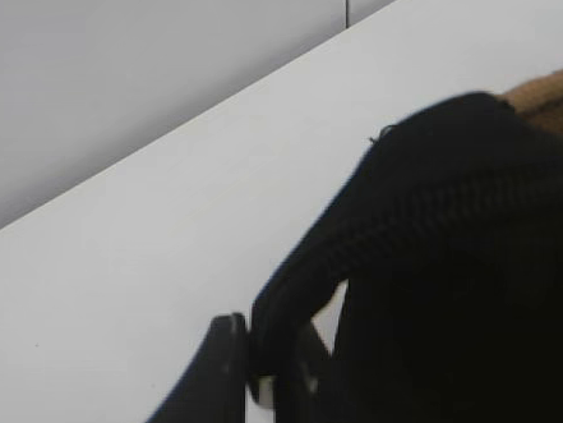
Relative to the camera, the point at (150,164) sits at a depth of 45.0 cm.
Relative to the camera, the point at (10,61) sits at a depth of 38.5 cm.
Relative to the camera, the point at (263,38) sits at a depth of 51.5 cm.
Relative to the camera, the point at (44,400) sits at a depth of 32.4 cm.
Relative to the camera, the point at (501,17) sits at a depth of 55.1 cm.
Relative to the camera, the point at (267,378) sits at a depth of 10.4 cm.
